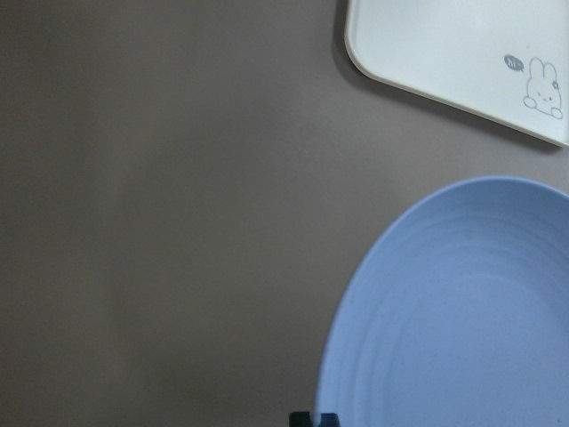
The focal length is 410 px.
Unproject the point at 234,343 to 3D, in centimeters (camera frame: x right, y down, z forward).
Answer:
(-3.4, 8.6, 28.0)

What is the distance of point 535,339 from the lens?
0.700ft

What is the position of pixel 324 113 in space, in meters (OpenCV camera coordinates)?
(0.031, -0.082, 0.331)

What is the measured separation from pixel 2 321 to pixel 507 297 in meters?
0.27

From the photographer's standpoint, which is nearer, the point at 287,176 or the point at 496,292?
the point at 496,292

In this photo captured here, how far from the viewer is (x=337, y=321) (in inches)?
6.72

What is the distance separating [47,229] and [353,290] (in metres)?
0.19

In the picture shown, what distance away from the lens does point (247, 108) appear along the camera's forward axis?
0.31 meters

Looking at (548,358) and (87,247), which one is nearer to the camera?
(548,358)

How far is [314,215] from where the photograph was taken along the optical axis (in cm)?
31.5

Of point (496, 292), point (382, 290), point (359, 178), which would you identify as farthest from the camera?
point (359, 178)

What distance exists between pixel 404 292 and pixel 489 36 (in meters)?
0.35

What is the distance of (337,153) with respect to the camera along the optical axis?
33.1 cm

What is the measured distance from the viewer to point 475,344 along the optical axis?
0.20 metres

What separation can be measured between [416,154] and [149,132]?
222mm

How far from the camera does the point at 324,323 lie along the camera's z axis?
307 mm

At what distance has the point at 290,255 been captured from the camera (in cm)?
30.3

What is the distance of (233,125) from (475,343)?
20.8 centimetres

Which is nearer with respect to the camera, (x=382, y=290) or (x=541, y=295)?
(x=382, y=290)

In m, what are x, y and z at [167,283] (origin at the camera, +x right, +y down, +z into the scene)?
(-0.076, 0.044, 0.269)

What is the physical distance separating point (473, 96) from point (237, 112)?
0.760ft

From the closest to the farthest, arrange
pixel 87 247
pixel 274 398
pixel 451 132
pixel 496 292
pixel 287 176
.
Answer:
1. pixel 496 292
2. pixel 87 247
3. pixel 274 398
4. pixel 287 176
5. pixel 451 132

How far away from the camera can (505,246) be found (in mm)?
210
